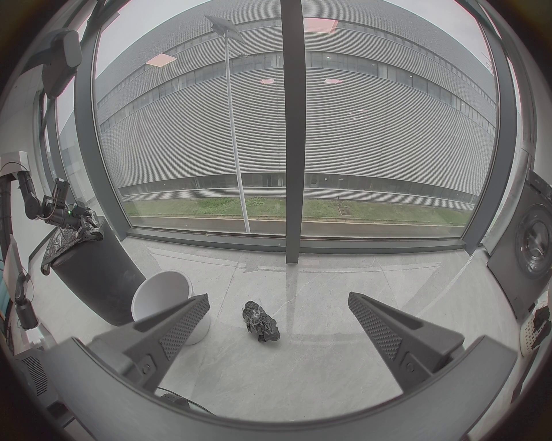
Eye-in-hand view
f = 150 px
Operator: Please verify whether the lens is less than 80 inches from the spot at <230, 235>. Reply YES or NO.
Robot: YES
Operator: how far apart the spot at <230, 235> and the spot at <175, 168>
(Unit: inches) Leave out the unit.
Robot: 20.5
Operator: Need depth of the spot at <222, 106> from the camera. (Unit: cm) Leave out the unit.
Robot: 54.8
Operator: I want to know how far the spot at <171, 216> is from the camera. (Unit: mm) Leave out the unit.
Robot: 936
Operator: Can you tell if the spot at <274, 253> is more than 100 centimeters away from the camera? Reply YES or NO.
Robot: NO
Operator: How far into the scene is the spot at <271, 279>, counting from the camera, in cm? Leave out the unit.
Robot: 69.7
